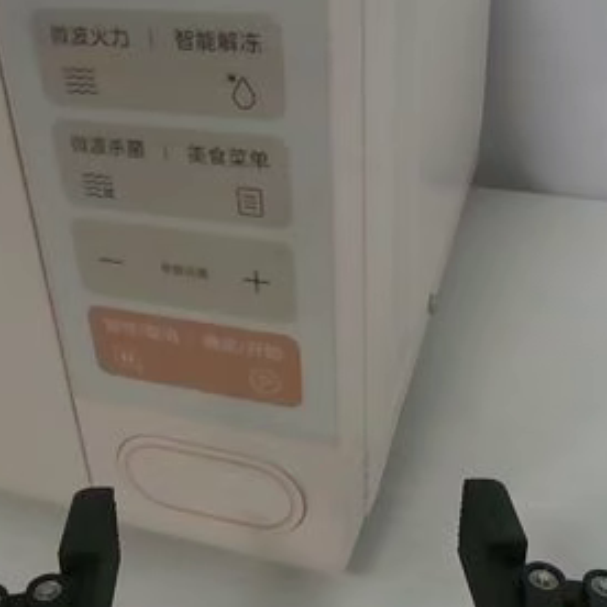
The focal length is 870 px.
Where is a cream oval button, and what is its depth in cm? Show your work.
Location: (192, 480)
Endpoints: (122, 463), (302, 504)
Size in the image = √((302 - 122)² + (504 - 463)²) = 185 px
Actual size ≈ 5.6 cm
Distance from the camera = focal length × actual size / size in the image = 870 × 5.6 / 185 = 26.3 cm
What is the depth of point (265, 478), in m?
0.241
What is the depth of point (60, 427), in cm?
26.1
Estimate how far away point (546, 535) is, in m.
0.279
